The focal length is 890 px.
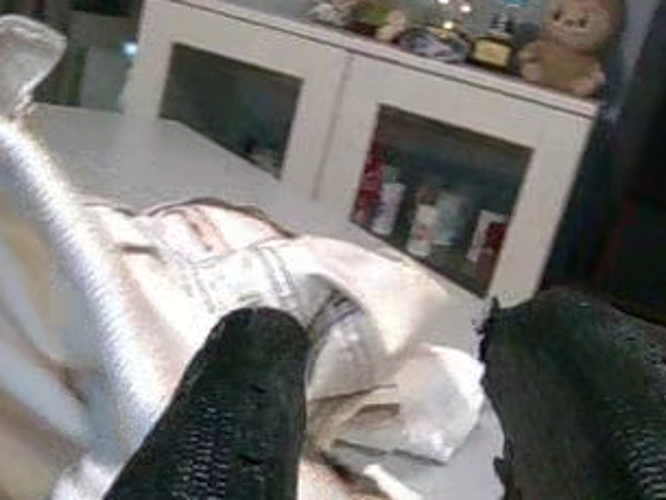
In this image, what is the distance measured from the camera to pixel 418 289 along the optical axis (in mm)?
492

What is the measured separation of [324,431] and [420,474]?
7.1 centimetres

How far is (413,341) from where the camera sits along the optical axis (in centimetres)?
48.9

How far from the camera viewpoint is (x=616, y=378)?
7.7 centimetres

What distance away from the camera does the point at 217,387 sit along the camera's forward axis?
0.262 ft

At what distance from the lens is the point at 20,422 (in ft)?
0.651

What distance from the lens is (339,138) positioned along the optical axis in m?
1.378

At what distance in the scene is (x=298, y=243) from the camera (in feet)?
1.521

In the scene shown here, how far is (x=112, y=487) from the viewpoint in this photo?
6.9 cm

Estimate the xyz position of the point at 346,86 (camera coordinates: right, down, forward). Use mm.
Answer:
(19, -252, 1358)

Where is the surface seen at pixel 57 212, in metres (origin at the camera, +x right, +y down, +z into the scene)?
(-0.049, -0.007, 0.157)

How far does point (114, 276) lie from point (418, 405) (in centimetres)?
38.8

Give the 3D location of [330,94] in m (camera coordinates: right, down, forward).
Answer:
(-0.005, -0.241, 1.369)

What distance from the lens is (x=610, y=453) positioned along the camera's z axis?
0.069 metres

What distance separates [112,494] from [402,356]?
0.417 metres
